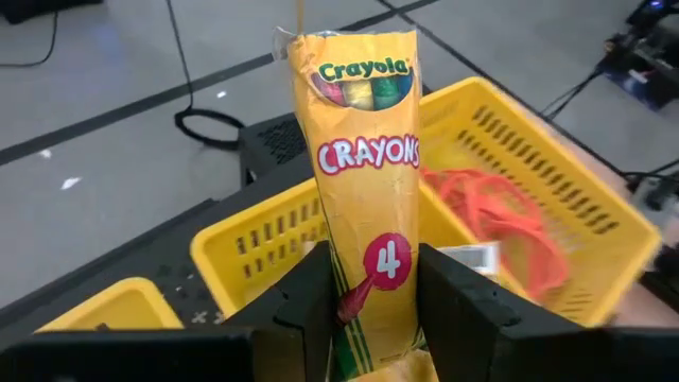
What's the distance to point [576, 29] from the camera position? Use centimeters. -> Estimated at 275.0 cm.
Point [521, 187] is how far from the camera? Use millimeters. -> I'd say 236 mm.
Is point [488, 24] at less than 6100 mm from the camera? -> yes
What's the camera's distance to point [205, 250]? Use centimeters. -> Looks like 13.7 cm.
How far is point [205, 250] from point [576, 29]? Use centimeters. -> That's roughly 353.4 cm.
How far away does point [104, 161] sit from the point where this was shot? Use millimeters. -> That's 1304 mm.
